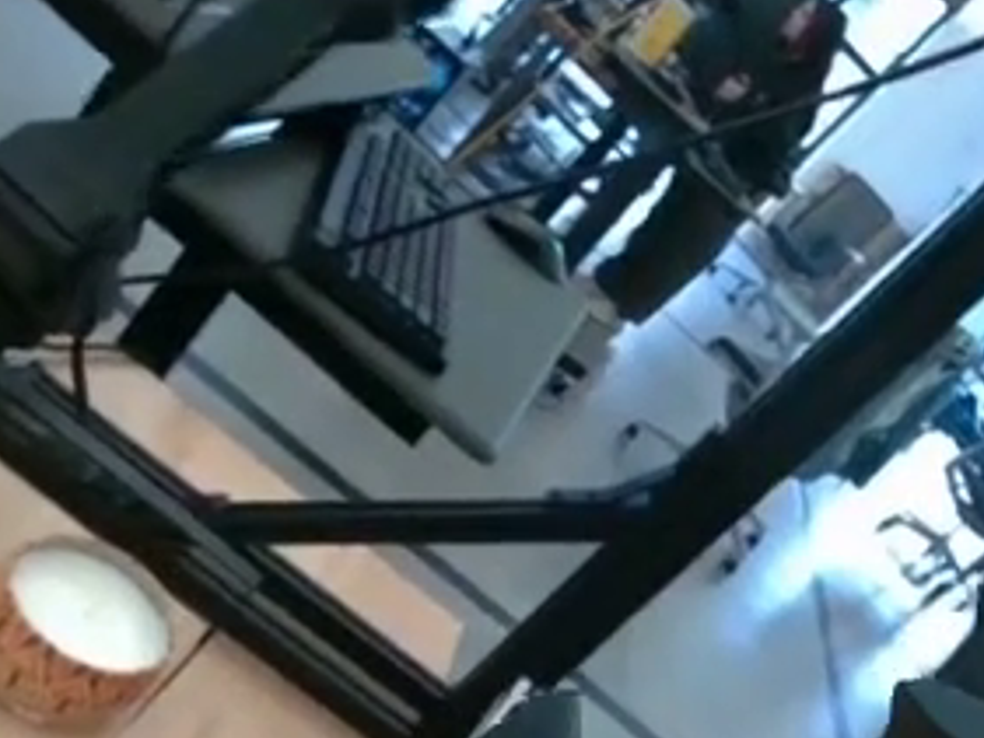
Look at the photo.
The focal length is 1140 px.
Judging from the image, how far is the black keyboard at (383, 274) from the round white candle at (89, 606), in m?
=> Roughly 0.632 meters.
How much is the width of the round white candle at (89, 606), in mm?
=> Roughly 56 millimeters.
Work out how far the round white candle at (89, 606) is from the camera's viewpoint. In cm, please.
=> Roughly 37.6 centimeters.
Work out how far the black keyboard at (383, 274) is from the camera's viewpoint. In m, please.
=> Roughly 0.960 meters.
